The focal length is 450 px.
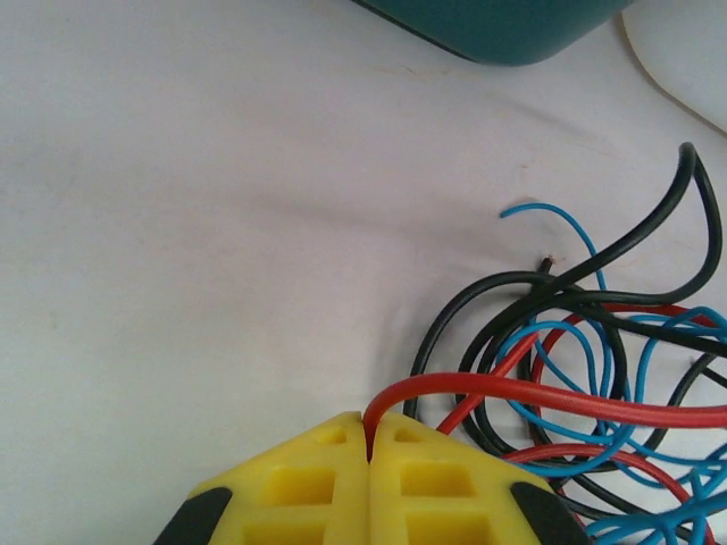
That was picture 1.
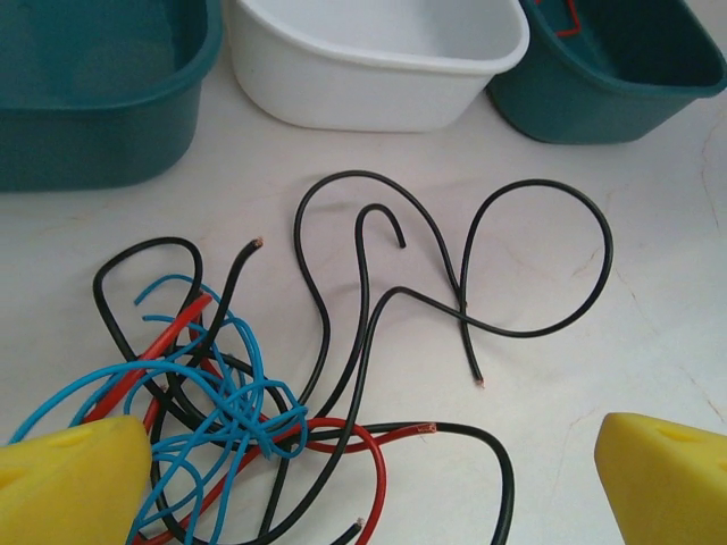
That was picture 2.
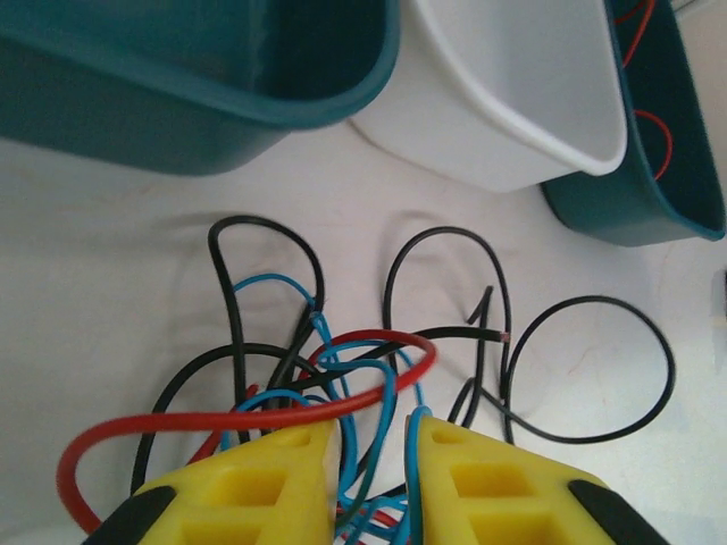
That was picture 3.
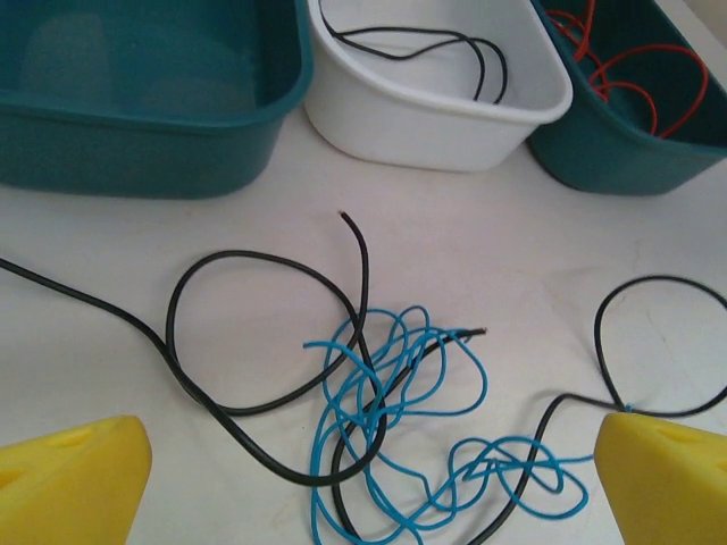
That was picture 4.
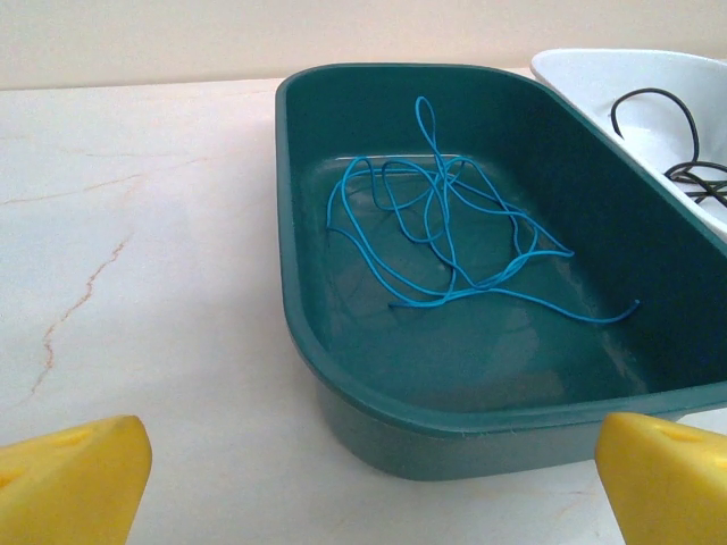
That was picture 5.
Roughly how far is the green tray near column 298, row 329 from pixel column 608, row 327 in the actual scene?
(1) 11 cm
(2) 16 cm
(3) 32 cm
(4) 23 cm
2
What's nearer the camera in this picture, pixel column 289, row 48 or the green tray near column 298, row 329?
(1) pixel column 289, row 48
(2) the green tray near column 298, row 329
2
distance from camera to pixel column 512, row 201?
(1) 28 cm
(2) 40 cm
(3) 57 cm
1
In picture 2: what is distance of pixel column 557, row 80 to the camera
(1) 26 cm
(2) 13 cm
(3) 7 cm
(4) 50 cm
1
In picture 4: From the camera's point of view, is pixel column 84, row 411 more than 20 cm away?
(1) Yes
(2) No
2
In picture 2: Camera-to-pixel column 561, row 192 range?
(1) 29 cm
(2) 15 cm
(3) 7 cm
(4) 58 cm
1
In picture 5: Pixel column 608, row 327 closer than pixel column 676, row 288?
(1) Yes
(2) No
2
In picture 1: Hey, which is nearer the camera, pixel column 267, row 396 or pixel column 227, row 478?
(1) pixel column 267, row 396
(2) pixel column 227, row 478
2
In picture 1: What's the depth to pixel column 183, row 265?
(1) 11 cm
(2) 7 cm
1
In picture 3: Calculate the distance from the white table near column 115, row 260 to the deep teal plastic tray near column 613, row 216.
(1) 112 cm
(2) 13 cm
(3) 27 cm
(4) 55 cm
3
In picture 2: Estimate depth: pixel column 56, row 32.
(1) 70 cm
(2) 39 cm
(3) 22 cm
3
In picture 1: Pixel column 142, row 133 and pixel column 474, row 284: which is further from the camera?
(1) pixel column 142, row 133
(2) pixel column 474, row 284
2
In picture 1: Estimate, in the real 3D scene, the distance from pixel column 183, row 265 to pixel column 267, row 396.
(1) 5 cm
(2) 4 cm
2
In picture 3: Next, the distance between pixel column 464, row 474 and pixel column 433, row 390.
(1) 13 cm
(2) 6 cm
1
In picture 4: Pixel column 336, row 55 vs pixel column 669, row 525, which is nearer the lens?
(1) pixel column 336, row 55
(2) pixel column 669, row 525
2
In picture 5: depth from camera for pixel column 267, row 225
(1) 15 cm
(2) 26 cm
2
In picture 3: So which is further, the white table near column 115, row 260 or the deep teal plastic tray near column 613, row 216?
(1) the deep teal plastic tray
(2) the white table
1
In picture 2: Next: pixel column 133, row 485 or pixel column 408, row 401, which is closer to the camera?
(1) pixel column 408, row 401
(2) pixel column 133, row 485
2
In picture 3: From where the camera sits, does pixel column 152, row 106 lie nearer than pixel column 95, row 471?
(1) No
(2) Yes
2
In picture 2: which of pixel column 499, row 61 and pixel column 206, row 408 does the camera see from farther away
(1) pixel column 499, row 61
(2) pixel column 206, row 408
1
